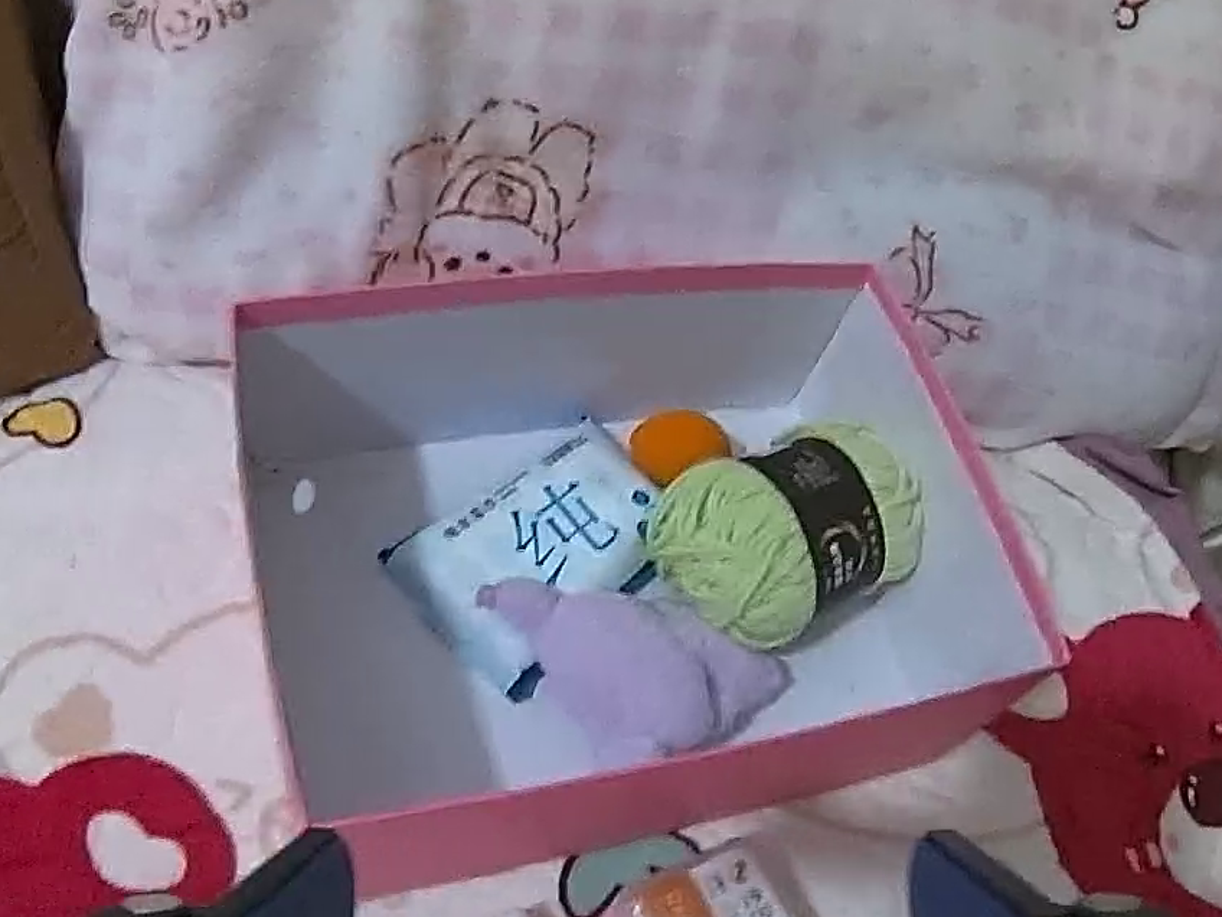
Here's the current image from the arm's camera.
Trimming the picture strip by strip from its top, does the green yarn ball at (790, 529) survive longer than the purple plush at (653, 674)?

no

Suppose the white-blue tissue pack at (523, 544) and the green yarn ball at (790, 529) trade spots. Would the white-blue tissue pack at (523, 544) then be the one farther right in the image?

yes

